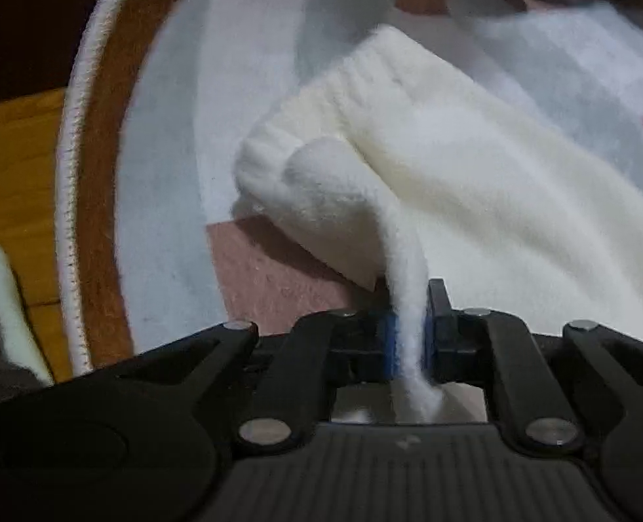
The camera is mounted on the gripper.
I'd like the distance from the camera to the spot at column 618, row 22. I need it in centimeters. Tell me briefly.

The distance between the lens and the spot at column 618, row 22 is 32.4 centimeters.

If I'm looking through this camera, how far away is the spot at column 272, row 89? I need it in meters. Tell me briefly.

The camera sees the spot at column 272, row 89 at a depth of 0.216 meters.

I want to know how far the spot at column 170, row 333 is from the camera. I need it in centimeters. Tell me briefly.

The spot at column 170, row 333 has a depth from the camera of 16.7 centimeters.

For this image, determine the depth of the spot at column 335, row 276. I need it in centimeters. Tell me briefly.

From the lens, the spot at column 335, row 276 is about 17.7 centimeters away.

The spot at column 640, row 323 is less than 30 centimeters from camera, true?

yes

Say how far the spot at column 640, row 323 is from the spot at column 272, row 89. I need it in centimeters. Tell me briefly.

The spot at column 640, row 323 and the spot at column 272, row 89 are 18.7 centimeters apart.

